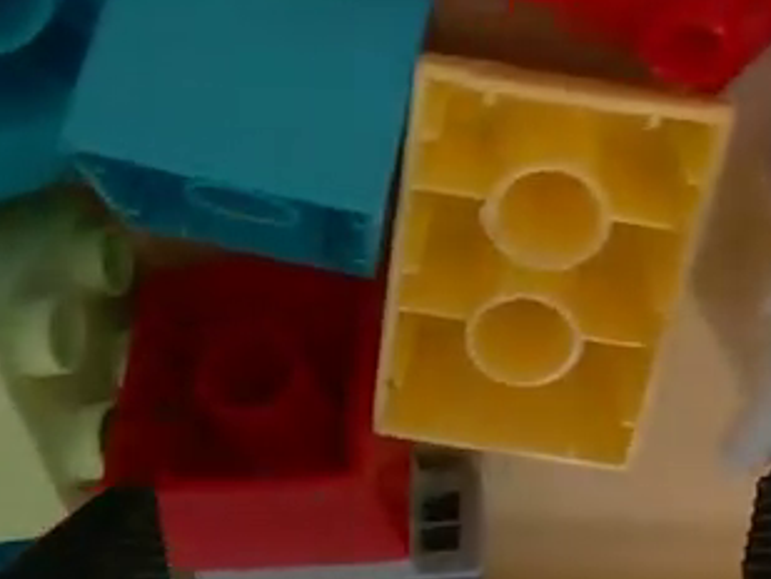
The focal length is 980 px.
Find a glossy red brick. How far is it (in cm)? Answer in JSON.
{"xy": [243, 418], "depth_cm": 11.6}
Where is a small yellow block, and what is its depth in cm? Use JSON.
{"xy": [552, 190], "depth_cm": 10.5}
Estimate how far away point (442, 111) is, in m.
0.100
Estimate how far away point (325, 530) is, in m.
0.120
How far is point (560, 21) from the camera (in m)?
0.114
